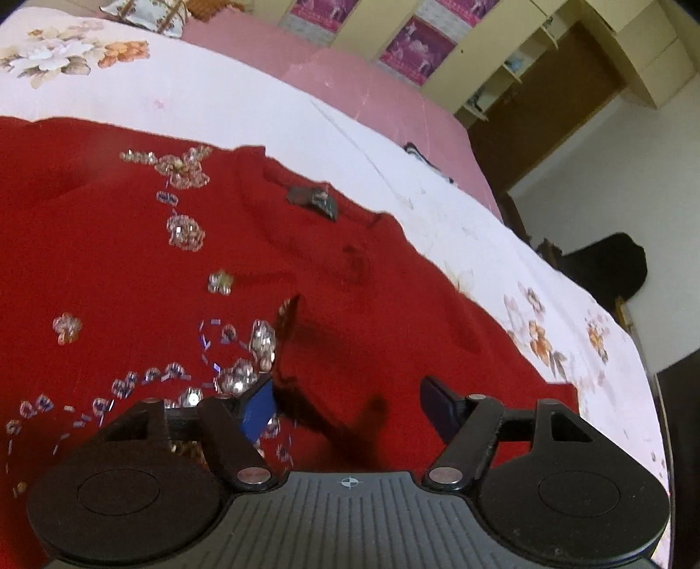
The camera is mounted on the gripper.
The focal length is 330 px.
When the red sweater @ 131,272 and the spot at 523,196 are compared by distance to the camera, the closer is the red sweater @ 131,272.
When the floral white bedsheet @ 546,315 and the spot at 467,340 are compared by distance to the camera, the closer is the spot at 467,340.
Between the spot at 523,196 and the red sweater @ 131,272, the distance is 363 cm.
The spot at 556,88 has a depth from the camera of 204 cm.
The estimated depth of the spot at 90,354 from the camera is 11 cm.
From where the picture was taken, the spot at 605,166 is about 207 cm away.
